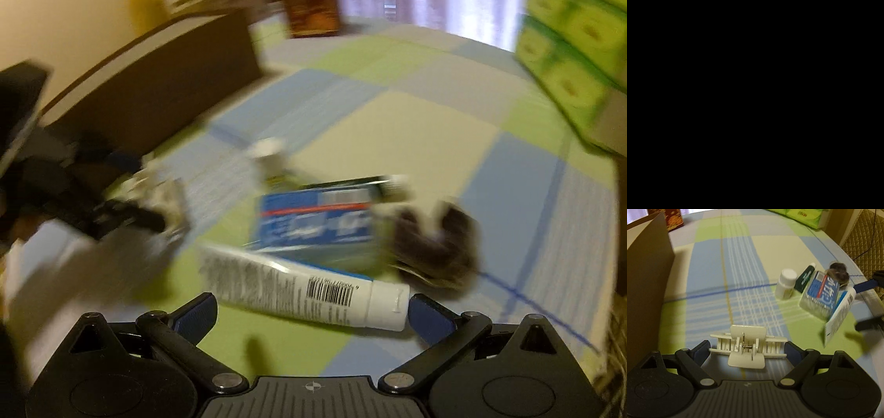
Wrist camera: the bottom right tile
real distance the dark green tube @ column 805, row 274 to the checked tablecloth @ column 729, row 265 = 0.15 m
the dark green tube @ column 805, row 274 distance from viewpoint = 0.24 m
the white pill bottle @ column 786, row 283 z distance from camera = 0.19 m
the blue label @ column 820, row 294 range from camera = 0.20 m
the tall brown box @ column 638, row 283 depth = 0.12 m
